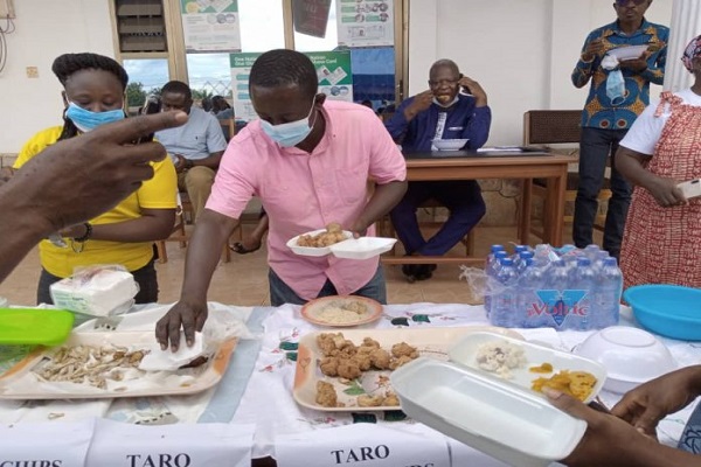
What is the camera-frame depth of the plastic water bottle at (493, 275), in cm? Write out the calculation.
Opposite edges: (502, 245), (486, 313)
True size across the line of sight ~ 20.4 cm
Size in pixels = sqrt((502 - 486)**2 + (313 - 245)**2) = 70 px
Focal length ~ 520 px
Distance = focal length * true size / size in pixels = 520 * 20.4 / 70 = 151.5 cm
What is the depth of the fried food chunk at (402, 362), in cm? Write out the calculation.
Opposite edges: (389, 369), (411, 357)
True size across the line of sight ~ 6.1 cm
Size in pixels = sqrt((411 - 389)**2 + (369 - 357)**2) = 25 px
Distance = focal length * true size / size in pixels = 520 * 6.1 / 25 = 126.9 cm
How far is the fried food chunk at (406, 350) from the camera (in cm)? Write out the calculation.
Opposite edges: (390, 351), (418, 352)
True size across the line of sight ~ 6.8 cm
Size in pixels = sqrt((418 - 390)**2 + (352 - 351)**2) = 28 px
Distance = focal length * true size / size in pixels = 520 * 6.8 / 28 = 126.3 cm
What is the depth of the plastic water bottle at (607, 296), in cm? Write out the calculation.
Opposite edges: (610, 256), (603, 328)
True size across the line of sight ~ 20.1 cm
Size in pixels = sqrt((610 - 603)**2 + (328 - 256)**2) = 72 px
Distance = focal length * true size / size in pixels = 520 * 20.1 / 72 = 145.2 cm
